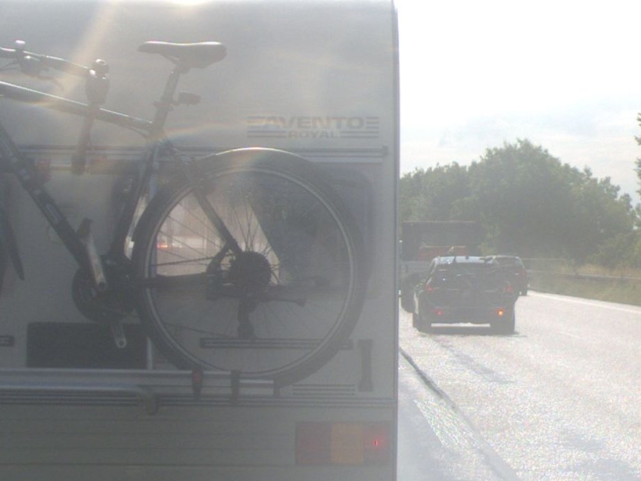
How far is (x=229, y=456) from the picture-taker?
7.36 metres

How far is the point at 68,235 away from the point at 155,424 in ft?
2.06

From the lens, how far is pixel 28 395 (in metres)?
6.96

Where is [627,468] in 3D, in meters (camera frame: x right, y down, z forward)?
(2.10, 1.54, 16.32)

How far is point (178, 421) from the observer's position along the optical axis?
7317 millimetres

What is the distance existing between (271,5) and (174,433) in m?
1.86

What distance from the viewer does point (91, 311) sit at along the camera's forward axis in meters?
7.19

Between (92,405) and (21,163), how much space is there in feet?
2.48

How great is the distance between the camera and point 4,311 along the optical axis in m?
7.15

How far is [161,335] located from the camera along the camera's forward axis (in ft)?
23.4

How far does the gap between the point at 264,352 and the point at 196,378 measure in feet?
0.97

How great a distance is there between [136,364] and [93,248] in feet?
1.43

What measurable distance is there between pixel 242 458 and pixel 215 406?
346 millimetres

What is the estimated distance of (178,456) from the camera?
7.36 meters

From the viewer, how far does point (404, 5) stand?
776cm

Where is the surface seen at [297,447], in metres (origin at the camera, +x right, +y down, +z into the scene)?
(-0.07, 0.63, 7.37)

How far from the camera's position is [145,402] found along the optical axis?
6971 mm

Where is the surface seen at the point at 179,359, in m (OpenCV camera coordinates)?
(-0.39, 0.33, 6.70)
